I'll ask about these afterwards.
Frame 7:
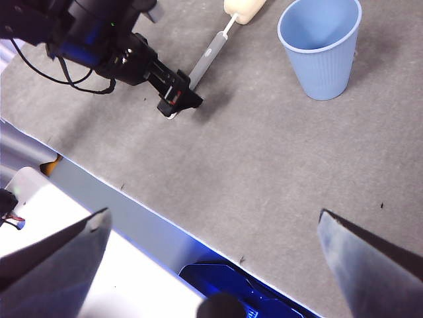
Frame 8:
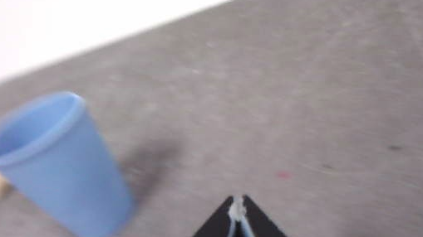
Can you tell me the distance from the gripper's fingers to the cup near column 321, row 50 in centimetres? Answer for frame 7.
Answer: Roughly 22.5 centimeters
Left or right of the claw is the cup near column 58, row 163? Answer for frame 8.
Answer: Left
